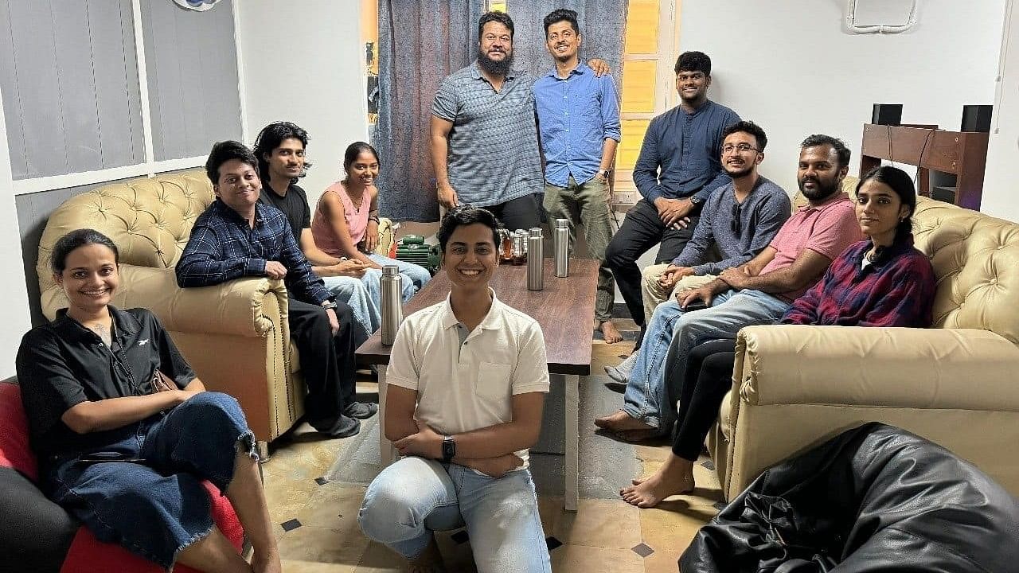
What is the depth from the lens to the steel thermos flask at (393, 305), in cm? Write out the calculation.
Opposite edges: (391, 265), (391, 345)
Actual size across the view ≈ 25.4 cm
Size in the image = 345 − 265 = 80 px
Focal length ≈ 760 px
Depth = focal length × actual size / size in the image = 760 × 25.4 / 80 = 241.3 cm
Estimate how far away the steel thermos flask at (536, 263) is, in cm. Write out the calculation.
Opposite edges: (535, 228), (534, 290)
Actual size across the view ≈ 25.1 cm
Size in the image = √((535 − 534)² + (290 − 228)²) = 62 px
Depth = focal length × actual size / size in the image = 760 × 25.1 / 62 = 307.7 cm
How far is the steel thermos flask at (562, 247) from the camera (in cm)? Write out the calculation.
Opposite edges: (561, 218), (561, 277)
Actual size across the view ≈ 25.7 cm
Size in the image = 277 − 218 = 59 px
Depth = focal length × actual size / size in the image = 760 × 25.7 / 59 = 331.1 cm
